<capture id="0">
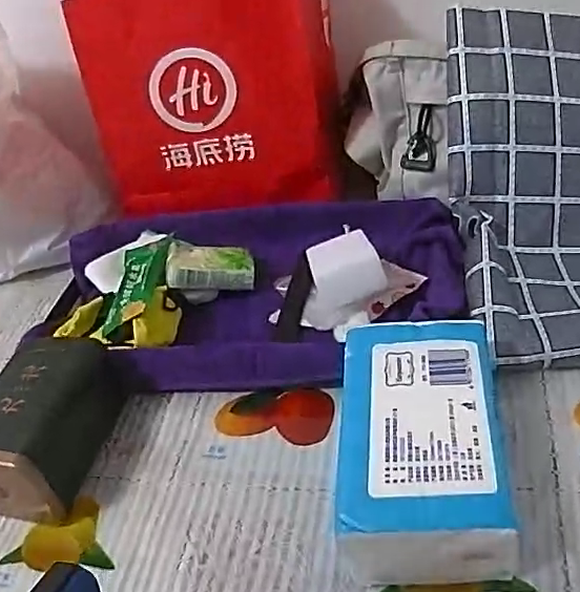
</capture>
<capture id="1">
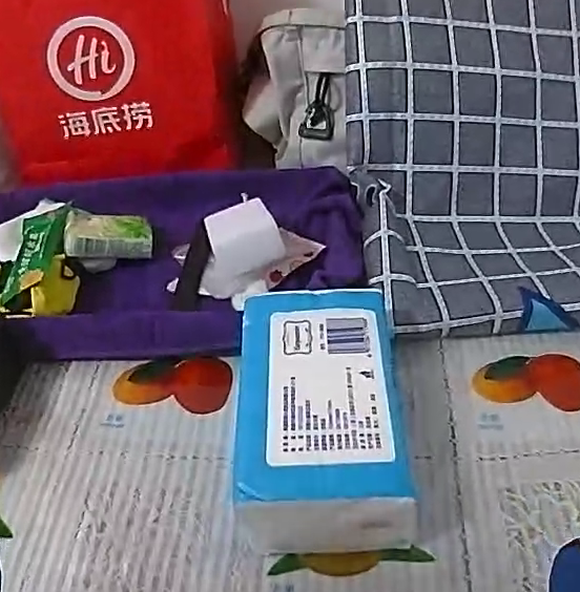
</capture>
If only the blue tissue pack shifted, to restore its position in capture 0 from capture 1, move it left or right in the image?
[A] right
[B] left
A
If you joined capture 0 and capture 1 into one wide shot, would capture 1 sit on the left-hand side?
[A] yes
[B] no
B
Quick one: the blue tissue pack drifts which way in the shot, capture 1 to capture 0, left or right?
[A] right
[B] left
A
